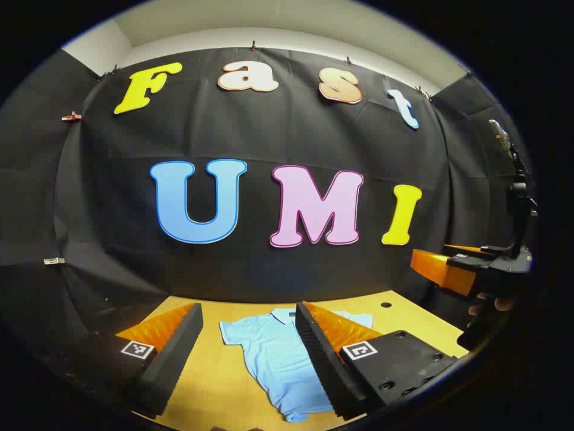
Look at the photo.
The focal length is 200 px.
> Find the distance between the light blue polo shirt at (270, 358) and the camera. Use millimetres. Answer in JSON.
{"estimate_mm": 391}
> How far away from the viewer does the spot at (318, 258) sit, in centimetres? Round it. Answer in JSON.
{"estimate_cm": 71}
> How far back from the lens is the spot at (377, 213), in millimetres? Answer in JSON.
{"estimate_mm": 724}
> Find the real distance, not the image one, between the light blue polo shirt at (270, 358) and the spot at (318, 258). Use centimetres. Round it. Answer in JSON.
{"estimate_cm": 43}
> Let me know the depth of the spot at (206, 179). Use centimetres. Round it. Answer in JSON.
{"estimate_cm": 57}
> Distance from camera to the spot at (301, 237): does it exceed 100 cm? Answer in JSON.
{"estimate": false}
